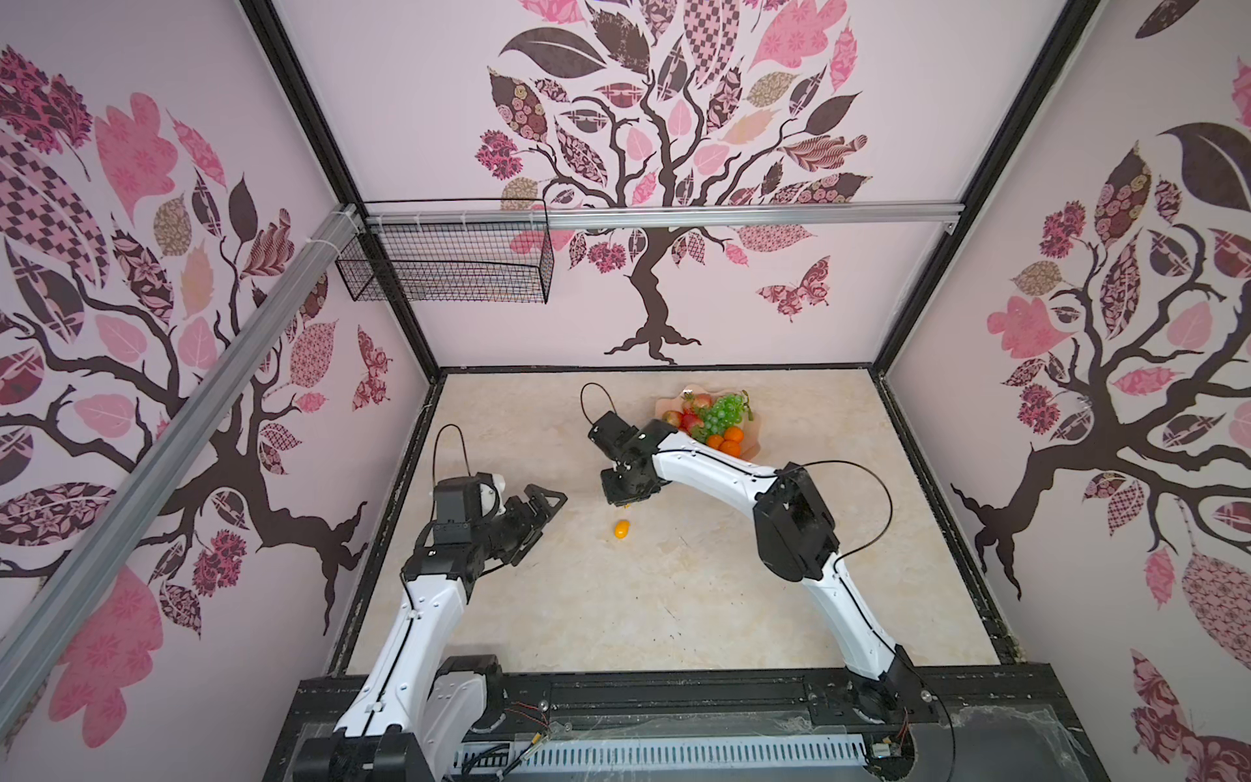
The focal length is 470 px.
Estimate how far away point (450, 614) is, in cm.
54.1
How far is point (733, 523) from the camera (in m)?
0.959
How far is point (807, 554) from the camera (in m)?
0.587
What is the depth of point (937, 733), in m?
0.733
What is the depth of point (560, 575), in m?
0.902
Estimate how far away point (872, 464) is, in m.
1.053
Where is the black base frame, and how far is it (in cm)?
(954, 734), 69.3 cm
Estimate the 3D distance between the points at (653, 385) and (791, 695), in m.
0.718
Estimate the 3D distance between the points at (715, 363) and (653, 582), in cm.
62.0
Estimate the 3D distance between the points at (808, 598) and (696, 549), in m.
0.311
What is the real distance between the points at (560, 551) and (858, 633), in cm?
53.9
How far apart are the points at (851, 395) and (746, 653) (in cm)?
68.1
